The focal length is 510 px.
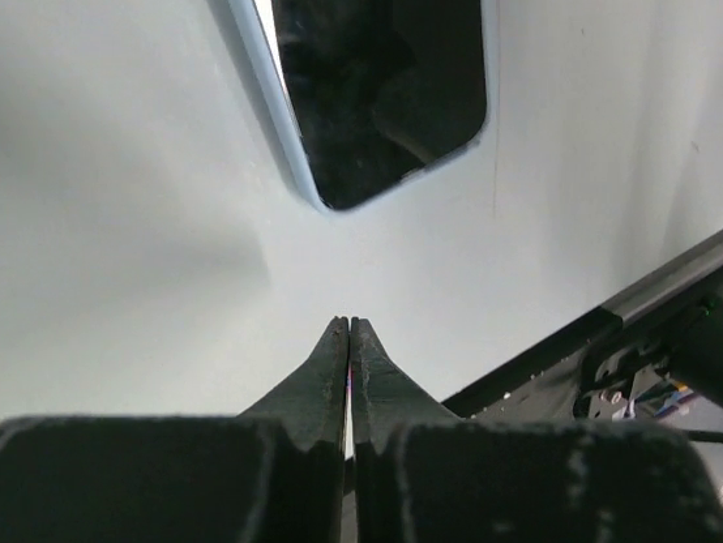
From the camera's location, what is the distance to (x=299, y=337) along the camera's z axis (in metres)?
0.20

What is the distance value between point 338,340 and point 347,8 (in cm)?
8.8

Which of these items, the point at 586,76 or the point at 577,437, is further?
the point at 586,76

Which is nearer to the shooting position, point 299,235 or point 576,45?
point 299,235

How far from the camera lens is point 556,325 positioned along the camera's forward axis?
29.1cm

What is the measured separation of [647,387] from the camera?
367 millimetres

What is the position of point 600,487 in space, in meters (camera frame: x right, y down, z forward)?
(0.015, 0.013, 0.032)

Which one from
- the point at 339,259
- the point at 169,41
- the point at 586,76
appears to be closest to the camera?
the point at 169,41

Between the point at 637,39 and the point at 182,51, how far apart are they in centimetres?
19.2

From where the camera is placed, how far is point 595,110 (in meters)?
0.23

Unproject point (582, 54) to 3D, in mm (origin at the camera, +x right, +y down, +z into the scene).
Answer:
(89, -88, 205)

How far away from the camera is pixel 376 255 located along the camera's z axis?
19.6 cm

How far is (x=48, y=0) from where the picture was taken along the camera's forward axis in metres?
0.11

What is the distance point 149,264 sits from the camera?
15.2 centimetres

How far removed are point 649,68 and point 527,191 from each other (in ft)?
0.26

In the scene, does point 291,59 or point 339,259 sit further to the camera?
point 339,259

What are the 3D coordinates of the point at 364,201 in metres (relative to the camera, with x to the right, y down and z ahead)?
(0.001, -0.023, 0.169)

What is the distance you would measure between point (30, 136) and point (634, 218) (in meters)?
0.28

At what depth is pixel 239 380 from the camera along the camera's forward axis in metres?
0.19

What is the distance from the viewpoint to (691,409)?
0.44m

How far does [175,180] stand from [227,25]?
44 mm

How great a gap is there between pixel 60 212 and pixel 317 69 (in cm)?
7.9

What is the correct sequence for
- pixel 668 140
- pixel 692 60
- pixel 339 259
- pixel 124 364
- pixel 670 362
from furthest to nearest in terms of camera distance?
1. pixel 670 362
2. pixel 668 140
3. pixel 692 60
4. pixel 339 259
5. pixel 124 364
